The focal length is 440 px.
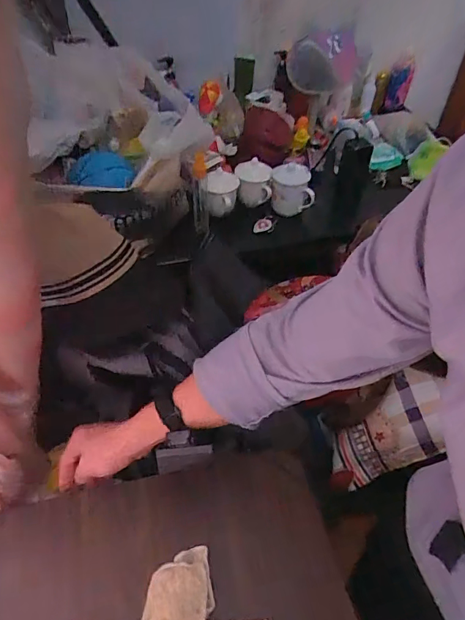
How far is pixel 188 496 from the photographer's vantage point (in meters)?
0.699

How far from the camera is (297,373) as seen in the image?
43.8 cm

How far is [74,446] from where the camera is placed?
59.4cm

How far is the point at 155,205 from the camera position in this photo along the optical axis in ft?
2.941

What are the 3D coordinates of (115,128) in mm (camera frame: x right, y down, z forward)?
(-250, -389, 945)

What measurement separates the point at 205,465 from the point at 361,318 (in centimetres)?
45.3

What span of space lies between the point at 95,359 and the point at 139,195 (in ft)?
1.185

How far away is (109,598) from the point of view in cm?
59.4

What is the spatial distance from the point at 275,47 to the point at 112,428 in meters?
1.397

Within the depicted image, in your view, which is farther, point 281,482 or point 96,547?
point 281,482

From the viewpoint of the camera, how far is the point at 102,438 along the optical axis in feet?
1.855

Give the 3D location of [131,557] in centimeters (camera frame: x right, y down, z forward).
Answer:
(-14.5, 35.7, 63.5)

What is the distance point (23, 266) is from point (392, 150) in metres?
1.342

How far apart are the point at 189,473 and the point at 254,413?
0.268 meters

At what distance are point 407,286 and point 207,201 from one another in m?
0.762

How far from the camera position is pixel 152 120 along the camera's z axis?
96.4cm

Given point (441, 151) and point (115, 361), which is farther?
point (441, 151)

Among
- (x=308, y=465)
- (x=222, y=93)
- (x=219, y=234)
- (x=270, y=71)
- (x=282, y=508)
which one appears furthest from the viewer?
(x=270, y=71)

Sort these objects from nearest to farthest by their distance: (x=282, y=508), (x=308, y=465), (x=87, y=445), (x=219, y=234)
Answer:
(x=87, y=445), (x=282, y=508), (x=308, y=465), (x=219, y=234)

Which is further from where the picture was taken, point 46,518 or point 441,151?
point 441,151

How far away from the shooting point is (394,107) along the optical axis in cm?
159.4

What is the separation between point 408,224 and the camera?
318 mm

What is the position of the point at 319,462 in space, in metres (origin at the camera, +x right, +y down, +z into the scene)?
(0.173, 0.306, 0.882)
